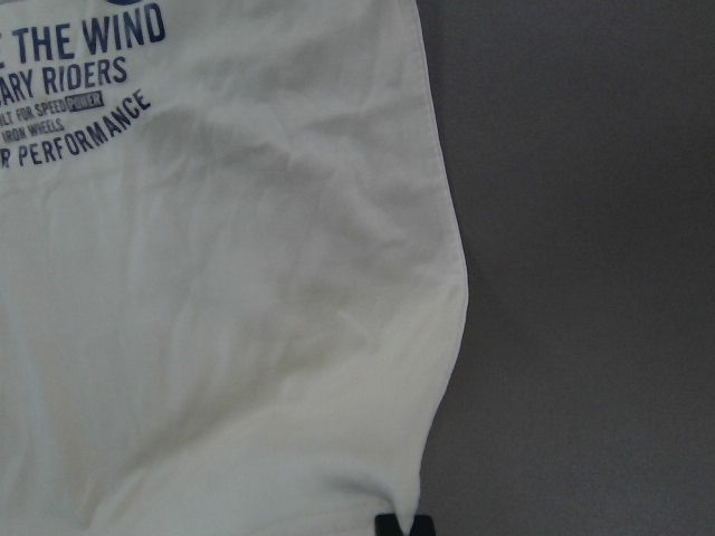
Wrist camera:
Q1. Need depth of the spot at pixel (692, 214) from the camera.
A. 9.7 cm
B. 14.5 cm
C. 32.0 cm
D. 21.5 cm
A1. D

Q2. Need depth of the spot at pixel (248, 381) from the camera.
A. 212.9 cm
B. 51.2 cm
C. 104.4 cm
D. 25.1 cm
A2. D

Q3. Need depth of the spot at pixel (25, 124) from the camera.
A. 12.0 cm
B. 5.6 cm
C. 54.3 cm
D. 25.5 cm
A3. D

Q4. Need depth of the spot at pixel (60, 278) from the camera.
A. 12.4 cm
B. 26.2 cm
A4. B

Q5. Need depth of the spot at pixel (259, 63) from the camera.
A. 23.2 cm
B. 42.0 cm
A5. A

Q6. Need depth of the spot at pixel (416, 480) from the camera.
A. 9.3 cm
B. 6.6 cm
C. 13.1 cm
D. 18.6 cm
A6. D

